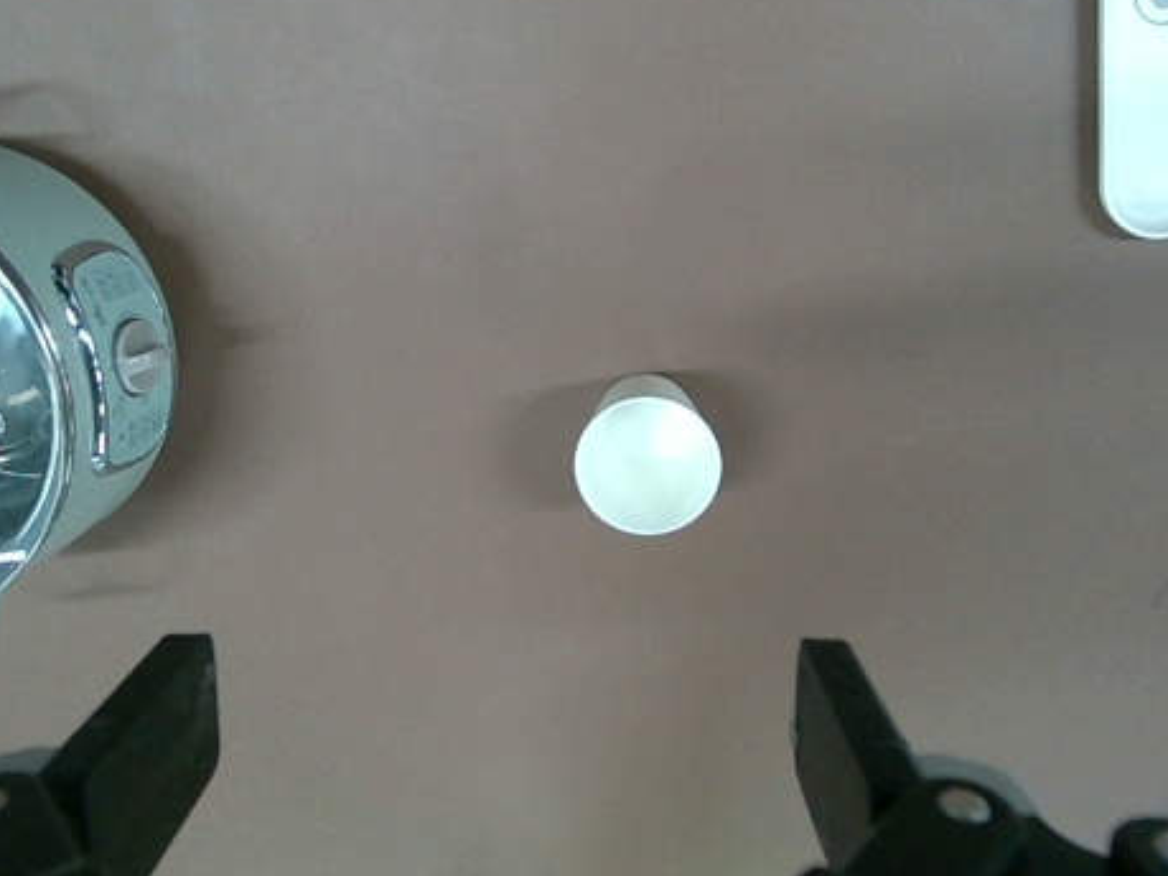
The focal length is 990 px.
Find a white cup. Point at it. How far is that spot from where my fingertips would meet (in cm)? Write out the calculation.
Where the fingertips would meet: pixel (506, 692), depth ≈ 16.4 cm
White cup: pixel (647, 467), depth ≈ 51.4 cm
Forward = object depth - fingertip depth = 51.4 - 16.4 = 35.0 cm
Right of the fingertips ≈ 5.2 cm
Down from the fingertips ≈ 1.5 cm
Straight-line distance = √(forward² + right² + down²) = √(35.0² + 5.2² + 1.5²) = 35.4 cm
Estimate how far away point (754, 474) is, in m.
0.61
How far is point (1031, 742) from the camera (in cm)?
63.4
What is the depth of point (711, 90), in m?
0.56
